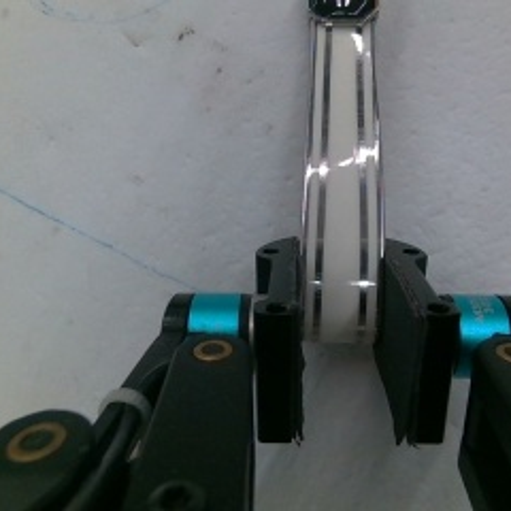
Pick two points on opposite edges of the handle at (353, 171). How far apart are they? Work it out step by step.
Real size ~ 1.5 cm
Endpoints: (305, 171), (382, 171)
Size in pixels = 382 - 305 = 77 px
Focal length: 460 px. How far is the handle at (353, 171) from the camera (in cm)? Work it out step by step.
Distance = focal length * real size / size in pixels = 460 * 1.5 / 77 = 9.0 cm
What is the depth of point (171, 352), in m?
0.072
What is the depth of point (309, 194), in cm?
9.0
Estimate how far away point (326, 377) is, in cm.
11.4
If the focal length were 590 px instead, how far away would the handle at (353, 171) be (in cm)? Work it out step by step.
Distance = focal length * real size / size in pixels = 590 * 1.5 / 77 = 11.5 cm
